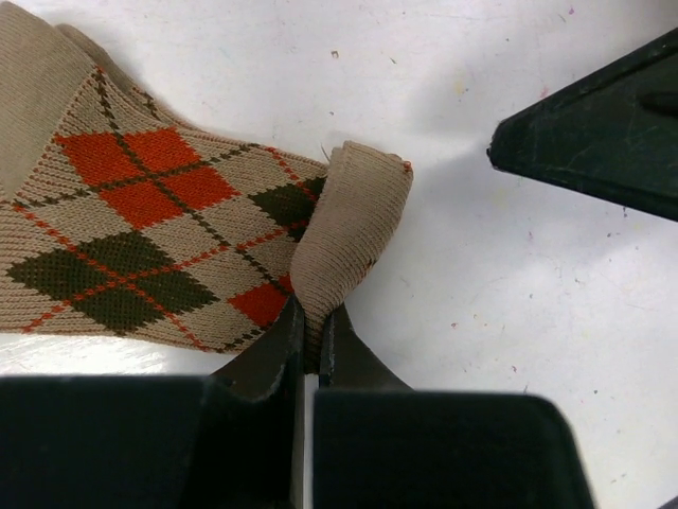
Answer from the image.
- distance camera point [322, 287]
In millimetres, please. No need to be exact. Digits only.
= 137
- Point [458, 477] further away than point [277, 127]?
= no
- Depth to point [604, 47], please. In millimetres, please. No need to be exact. Digits only.
= 203
- Report the depth value at point [183, 364]. In millimetres, please. No need to be exact. Digits only.
= 154
